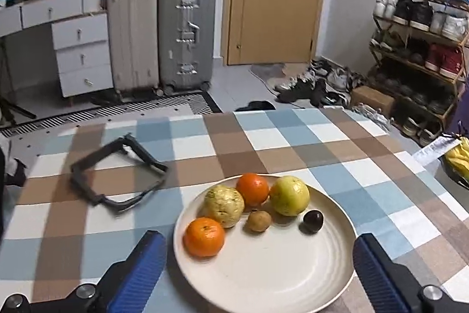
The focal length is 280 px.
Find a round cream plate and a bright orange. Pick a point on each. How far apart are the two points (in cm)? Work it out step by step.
Round cream plate: pixel (278, 274), depth ≈ 27.5 cm
Bright orange: pixel (202, 237), depth ≈ 26.8 cm
Offset across the image ≈ 8.8 cm
Depth offset = 27.5 − 26.8 = 0.7 cm
Total distance = √(offset across the image² + depth offset²) = √(8.8² + 0.7²) = 8.8 cm
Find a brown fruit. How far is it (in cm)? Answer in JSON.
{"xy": [260, 219], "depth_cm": 30.8}
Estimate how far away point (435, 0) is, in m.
1.142
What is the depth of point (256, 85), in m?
2.017
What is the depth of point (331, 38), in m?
2.449
